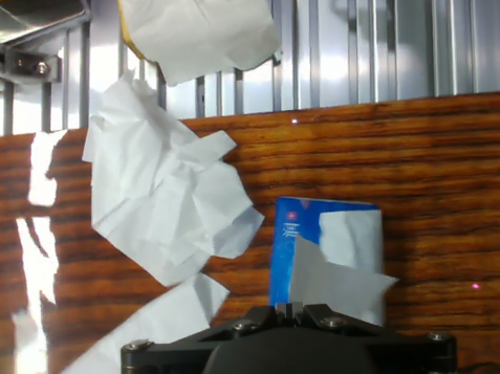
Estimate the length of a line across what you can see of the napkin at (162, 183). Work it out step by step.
Real size ≈ 20.0 cm
Edges: (89, 125), (245, 249)
Size in pixels = √((245 - 89)² + (249 - 125)²) = 199 px
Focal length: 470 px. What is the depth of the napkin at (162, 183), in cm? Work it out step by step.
Depth = focal length · real size / size in pixels = 470 · 20.0 / 199 = 47.2 cm
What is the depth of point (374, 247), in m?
0.41
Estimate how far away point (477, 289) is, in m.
0.47
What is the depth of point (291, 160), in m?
0.48
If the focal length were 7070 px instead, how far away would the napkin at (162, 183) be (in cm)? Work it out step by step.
Depth = focal length · real size / size in pixels = 7070 · 20.0 / 199 = 710.6 cm
